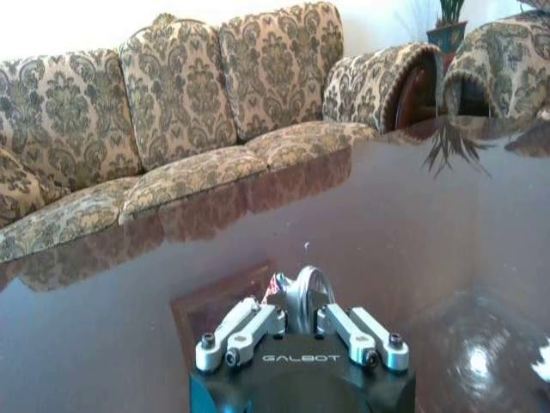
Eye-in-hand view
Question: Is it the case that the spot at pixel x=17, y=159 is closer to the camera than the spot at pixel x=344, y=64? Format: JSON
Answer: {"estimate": true}

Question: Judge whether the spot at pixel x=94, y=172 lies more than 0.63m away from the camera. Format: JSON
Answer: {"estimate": true}

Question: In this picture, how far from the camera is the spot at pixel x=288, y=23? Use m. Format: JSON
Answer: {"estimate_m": 1.58}

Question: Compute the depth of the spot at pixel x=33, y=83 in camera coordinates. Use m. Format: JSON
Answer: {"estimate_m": 1.31}

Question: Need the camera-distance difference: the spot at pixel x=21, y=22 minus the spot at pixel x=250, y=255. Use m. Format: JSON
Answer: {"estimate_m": 1.06}

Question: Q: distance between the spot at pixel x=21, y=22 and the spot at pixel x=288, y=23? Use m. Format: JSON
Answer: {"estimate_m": 1.42}

